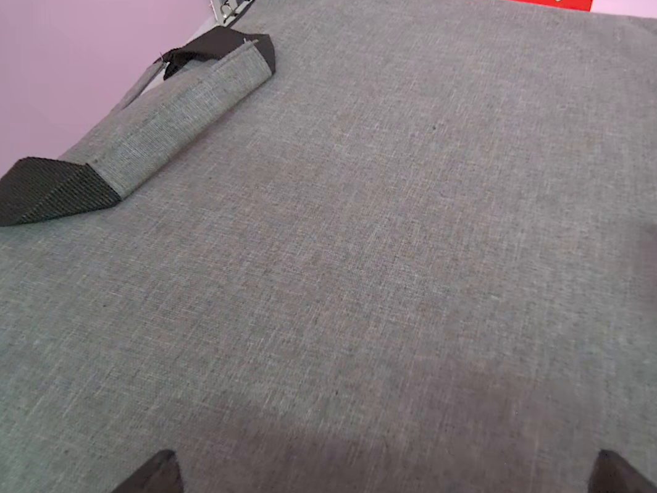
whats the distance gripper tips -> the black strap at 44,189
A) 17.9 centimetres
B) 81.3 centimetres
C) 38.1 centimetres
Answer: A
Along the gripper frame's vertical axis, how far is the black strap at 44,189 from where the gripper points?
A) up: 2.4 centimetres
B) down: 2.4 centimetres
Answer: A
